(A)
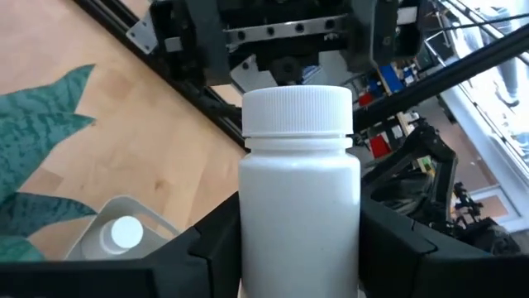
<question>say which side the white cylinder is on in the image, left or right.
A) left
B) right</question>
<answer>A</answer>
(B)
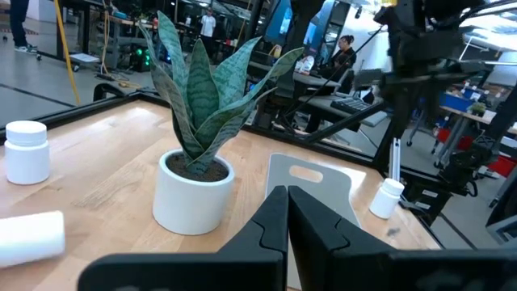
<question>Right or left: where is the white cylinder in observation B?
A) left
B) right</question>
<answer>A</answer>
